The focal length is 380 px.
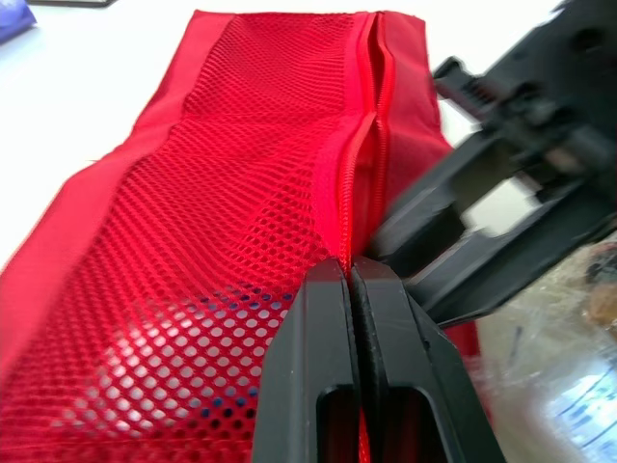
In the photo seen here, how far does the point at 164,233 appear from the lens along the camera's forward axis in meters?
0.13

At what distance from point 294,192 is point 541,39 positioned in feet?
0.28

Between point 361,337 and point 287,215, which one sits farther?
point 287,215

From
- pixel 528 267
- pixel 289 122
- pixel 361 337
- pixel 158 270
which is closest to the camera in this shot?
pixel 361 337

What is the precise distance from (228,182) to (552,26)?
0.380 ft

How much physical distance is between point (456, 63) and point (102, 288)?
140 mm

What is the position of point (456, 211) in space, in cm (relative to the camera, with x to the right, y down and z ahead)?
(4.4, -0.6, 11.2)

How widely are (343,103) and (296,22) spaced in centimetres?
9.4

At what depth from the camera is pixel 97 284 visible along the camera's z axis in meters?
0.13

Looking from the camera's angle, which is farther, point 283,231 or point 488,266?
point 283,231

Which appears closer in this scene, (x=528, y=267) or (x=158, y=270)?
(x=528, y=267)

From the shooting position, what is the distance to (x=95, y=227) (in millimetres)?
144

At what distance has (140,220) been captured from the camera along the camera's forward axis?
140 mm

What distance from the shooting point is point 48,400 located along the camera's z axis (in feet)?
0.34

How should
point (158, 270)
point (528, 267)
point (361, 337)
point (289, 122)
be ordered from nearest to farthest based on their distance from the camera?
point (361, 337)
point (528, 267)
point (158, 270)
point (289, 122)

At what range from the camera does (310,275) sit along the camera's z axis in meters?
0.08

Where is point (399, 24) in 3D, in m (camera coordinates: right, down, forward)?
(0.053, -0.123, 0.222)

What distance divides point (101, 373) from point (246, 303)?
4.5cm

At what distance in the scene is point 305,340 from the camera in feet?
0.21

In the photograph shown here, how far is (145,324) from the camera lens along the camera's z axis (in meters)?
0.11

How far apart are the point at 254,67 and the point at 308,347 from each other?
186 millimetres

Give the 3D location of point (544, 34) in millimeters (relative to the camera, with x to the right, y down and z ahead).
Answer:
(63, -53, 100)

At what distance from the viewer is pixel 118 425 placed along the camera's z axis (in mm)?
97
